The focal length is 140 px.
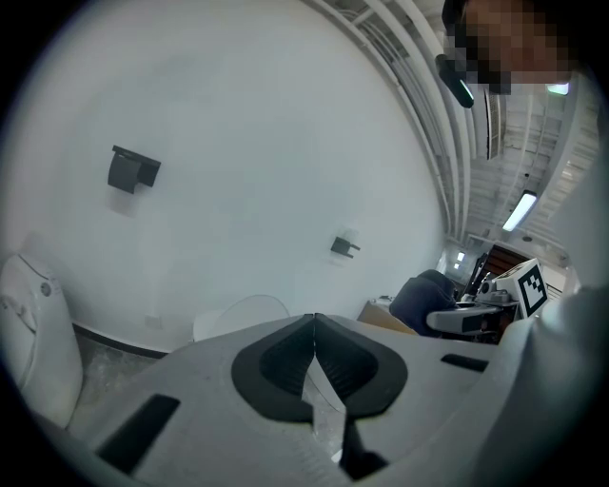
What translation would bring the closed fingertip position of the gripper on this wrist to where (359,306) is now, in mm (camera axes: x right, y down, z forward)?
(516, 618, 1301)

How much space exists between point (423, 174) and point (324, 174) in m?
1.568

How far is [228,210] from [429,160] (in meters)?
2.225

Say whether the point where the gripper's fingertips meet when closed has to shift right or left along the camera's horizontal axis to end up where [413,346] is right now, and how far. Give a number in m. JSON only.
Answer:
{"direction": "right", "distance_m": 0.046}

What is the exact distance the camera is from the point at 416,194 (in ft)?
4.589

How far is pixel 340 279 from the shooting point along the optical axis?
109.1 centimetres

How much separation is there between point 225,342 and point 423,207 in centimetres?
228.3

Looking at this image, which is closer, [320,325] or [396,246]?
[320,325]

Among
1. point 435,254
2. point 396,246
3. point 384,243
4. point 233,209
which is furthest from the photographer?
point 435,254

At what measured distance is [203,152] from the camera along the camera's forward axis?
43.2 cm

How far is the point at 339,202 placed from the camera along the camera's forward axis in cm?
85.6

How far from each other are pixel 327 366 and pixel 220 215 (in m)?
0.642

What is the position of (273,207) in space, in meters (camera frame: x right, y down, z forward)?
(-0.172, -0.171, 0.664)

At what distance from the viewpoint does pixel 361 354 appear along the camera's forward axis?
61mm

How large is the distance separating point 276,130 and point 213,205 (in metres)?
0.435

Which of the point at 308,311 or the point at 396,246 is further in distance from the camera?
the point at 396,246

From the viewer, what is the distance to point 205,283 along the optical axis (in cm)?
58.5

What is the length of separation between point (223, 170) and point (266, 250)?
41.8cm

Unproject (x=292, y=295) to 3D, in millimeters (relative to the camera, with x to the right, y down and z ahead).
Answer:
(-109, 333, 889)

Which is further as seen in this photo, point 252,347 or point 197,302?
point 197,302

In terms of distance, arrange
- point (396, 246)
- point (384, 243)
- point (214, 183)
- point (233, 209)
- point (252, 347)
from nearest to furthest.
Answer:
point (252, 347) < point (214, 183) < point (233, 209) < point (384, 243) < point (396, 246)

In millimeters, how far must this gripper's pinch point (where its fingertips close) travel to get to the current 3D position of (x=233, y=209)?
605

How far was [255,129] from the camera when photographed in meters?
0.502

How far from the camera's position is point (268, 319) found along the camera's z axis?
0.434 meters

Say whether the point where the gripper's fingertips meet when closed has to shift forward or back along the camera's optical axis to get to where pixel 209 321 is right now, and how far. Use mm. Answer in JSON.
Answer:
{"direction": "forward", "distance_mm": 323}

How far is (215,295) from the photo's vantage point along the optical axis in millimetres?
625

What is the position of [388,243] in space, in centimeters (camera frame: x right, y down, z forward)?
(78.3, -0.5, 132.5)
